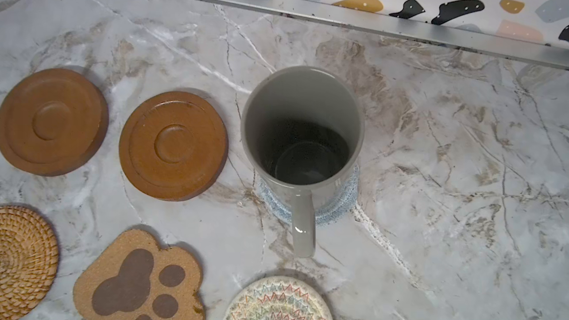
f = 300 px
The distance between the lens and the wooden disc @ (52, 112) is 31.4 cm.
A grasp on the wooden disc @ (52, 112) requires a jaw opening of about 11.3 cm.
